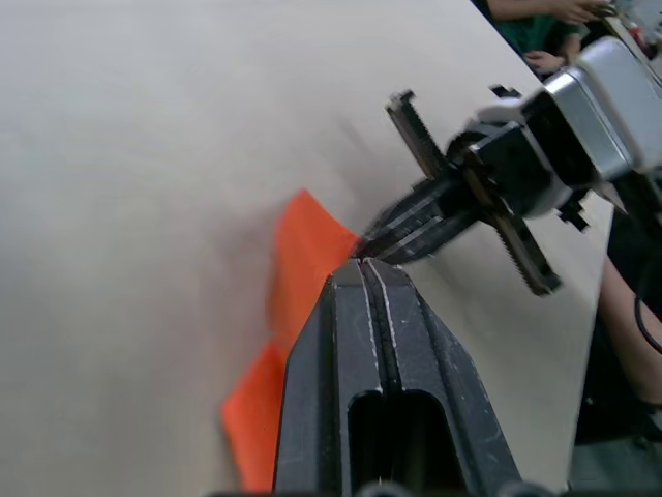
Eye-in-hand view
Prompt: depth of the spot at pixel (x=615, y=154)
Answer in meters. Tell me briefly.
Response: Looks like 0.150m.

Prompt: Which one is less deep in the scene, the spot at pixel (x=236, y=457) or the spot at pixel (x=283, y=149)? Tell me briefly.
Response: The spot at pixel (x=236, y=457) is closest.

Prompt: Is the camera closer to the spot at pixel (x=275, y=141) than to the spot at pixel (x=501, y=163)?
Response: No

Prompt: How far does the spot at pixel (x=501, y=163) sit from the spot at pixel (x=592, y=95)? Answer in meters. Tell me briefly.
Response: Somewhere around 0.043m.

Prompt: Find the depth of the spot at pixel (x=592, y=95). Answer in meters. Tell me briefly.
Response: 0.146m, roughly.

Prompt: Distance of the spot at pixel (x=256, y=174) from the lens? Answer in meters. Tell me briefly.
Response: It's 0.201m away.

